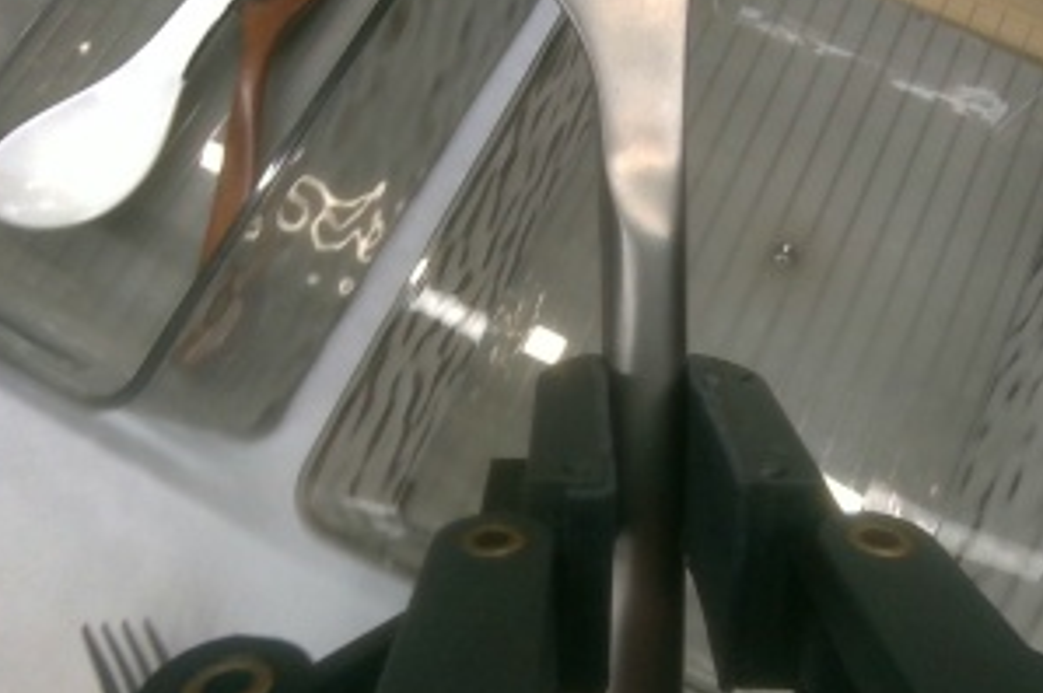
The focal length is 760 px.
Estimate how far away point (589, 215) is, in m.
0.245
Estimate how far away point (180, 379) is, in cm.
16.9
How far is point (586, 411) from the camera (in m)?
0.086
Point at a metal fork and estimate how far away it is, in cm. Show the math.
Position in the image: (127, 652)
Edge pixels: (94, 672), (164, 647)
Size in the image = sqrt((164 - 94)^2 + (672 - 647)^2) = 74 px
Actual size: about 2.1 cm
Depth = focal length * actual size / size in the image = 760 * 2.1 / 74 = 21.6 cm
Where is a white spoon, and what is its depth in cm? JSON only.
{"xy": [68, 162], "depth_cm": 22.9}
